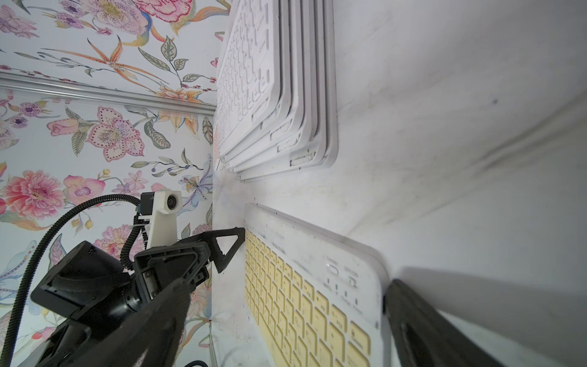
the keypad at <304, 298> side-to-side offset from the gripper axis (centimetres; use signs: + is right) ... +1.2
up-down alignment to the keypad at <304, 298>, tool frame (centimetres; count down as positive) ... +5.4
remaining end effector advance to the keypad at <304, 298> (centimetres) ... 3.5
